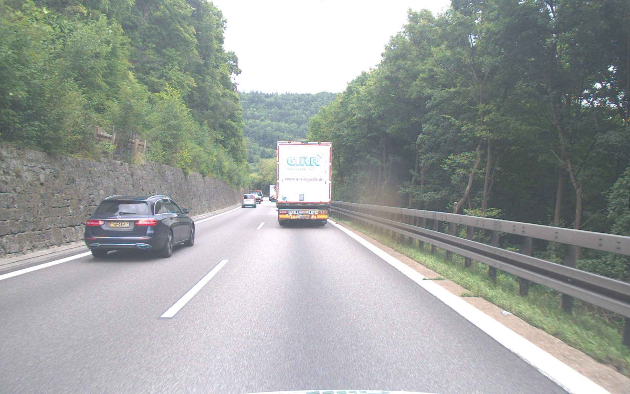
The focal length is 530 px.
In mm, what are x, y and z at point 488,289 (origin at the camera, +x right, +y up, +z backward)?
(2760, -1490, -8682)

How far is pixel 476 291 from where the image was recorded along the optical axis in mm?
8632

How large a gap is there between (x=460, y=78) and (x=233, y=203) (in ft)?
162

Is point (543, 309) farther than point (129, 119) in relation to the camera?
No

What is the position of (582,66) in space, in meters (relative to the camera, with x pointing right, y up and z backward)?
(8.83, 4.10, -17.84)

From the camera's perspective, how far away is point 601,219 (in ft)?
54.7

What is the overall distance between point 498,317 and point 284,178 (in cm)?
1788

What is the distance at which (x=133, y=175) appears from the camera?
23.2 m

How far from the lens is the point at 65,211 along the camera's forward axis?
15596 mm

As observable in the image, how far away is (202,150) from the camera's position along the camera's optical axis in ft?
172

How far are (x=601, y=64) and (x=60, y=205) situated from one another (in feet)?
53.0

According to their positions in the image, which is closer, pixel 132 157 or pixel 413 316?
pixel 413 316

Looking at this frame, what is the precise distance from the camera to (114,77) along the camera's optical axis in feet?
119

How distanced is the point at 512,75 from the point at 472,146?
598cm

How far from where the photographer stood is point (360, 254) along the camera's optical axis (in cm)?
1446

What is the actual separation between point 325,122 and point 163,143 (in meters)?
32.8

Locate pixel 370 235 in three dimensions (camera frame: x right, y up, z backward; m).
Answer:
(2.02, -1.57, -21.16)

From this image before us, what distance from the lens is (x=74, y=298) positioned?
321 inches

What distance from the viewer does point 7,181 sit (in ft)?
41.9

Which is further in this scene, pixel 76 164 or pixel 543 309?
pixel 76 164

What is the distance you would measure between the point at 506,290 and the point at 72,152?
574 inches

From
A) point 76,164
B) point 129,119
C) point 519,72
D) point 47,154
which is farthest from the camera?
point 129,119

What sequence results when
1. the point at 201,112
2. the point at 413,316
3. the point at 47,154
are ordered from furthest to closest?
1. the point at 201,112
2. the point at 47,154
3. the point at 413,316
